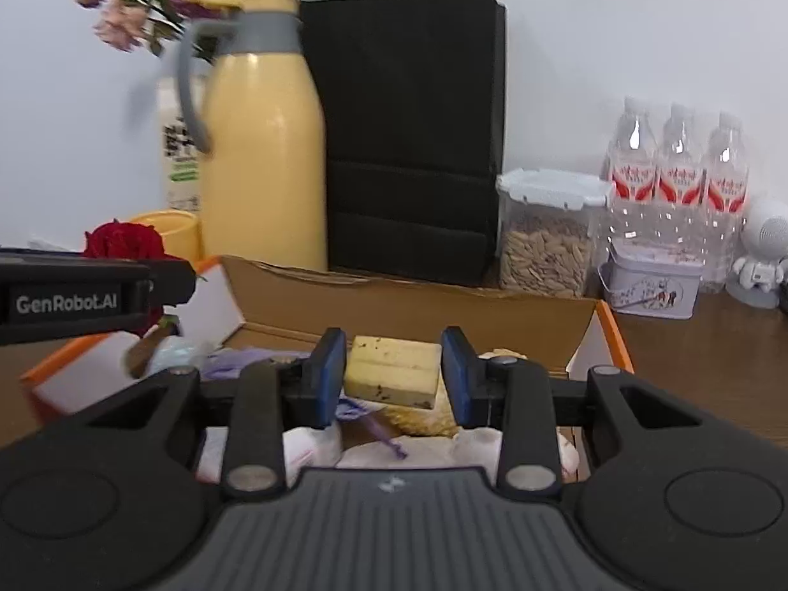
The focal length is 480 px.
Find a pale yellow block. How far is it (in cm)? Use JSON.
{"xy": [398, 372], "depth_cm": 13.0}
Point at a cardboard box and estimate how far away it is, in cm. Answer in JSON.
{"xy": [245, 303], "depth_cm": 41.3}
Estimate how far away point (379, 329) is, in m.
0.386
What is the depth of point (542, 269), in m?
0.484
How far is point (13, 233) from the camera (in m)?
1.108
